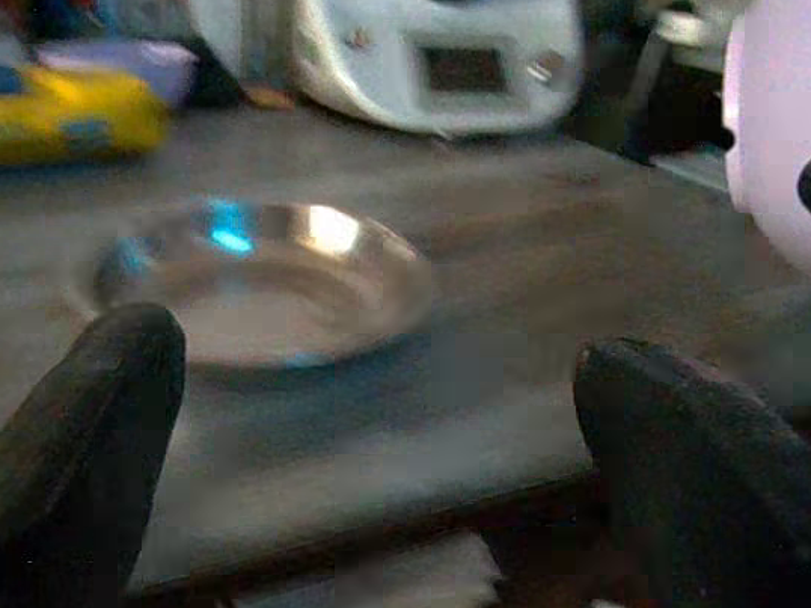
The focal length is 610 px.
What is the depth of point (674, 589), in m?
0.073
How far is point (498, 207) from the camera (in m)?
0.419
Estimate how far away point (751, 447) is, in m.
0.066
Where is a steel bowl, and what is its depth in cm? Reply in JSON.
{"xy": [272, 285], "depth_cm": 30.0}
